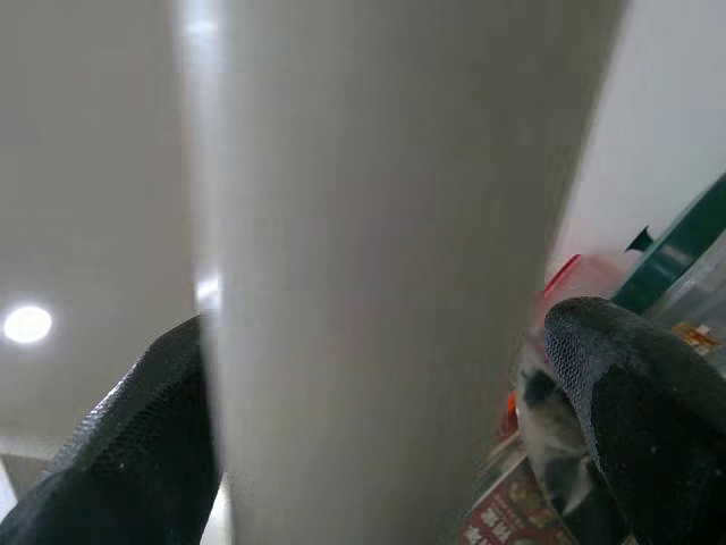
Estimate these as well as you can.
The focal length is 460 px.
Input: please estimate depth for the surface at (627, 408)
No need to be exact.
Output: Looks like 7 cm.
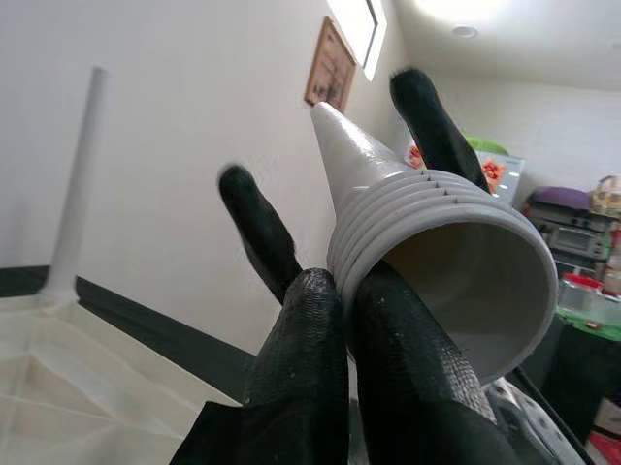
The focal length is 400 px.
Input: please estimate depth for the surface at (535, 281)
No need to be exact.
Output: Looks like 9 cm.
